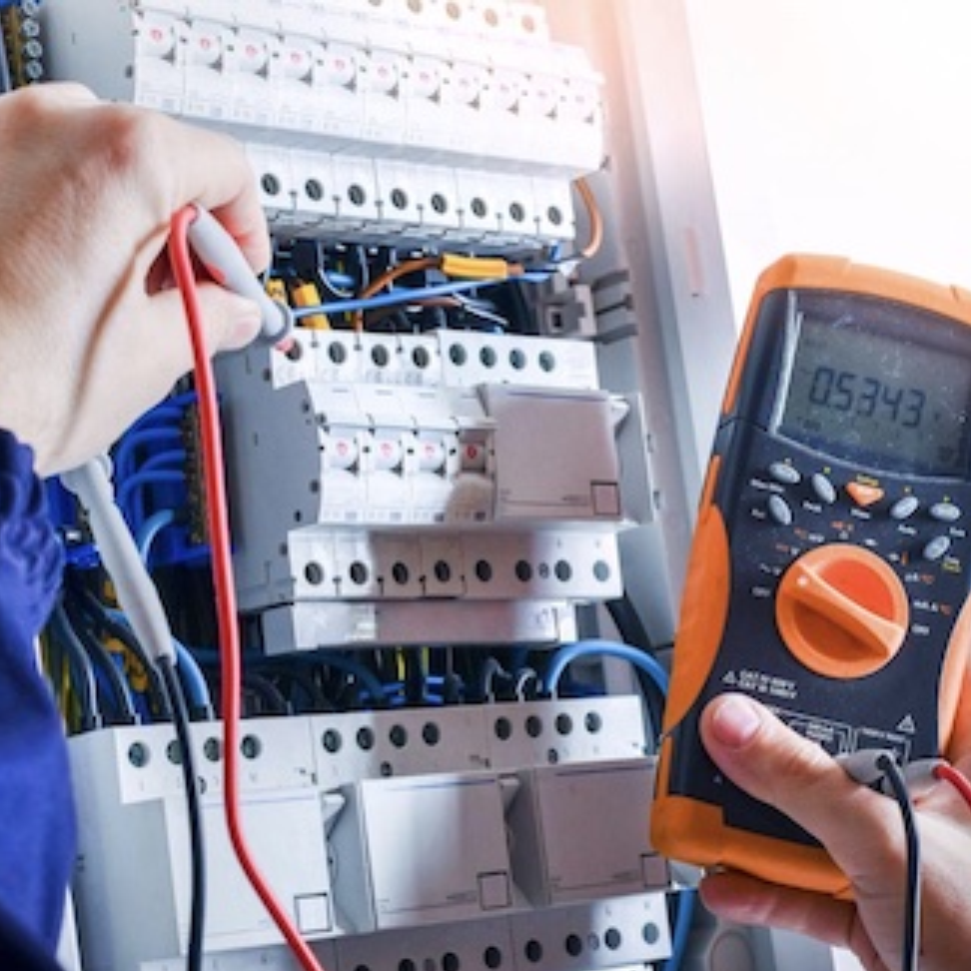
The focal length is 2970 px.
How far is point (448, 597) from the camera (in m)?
0.930
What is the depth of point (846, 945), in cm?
92.5
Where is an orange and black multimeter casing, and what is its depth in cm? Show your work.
Pixel: (837, 543)
Endpoints: (747, 867), (903, 280)
Apparent size = sqrt((903 - 747)**2 + (867 - 280)**2) = 607 px
Actual size ~ 18.4 cm
Depth = focal length * actual size / apparent size = 2970 * 18.4 / 607 = 90.0 cm
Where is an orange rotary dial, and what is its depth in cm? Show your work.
Pixel: (840, 612)
Endpoints: (795, 561), (888, 660)
Apparent size = sqrt((888 - 795)**2 + (660 - 561)**2) = 136 px
Actual size ~ 4.1 cm
Depth = focal length * actual size / apparent size = 2970 * 4.1 / 136 = 89.5 cm
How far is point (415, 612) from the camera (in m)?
0.924
